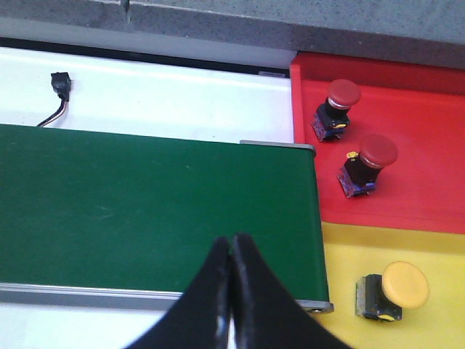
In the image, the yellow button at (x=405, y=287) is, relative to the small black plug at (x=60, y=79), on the right.
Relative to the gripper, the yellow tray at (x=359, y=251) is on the right.
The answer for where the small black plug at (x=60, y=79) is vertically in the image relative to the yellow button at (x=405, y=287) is up.
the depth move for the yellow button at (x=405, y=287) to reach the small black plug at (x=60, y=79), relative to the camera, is farther
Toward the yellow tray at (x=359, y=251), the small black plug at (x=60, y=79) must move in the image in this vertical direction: down.
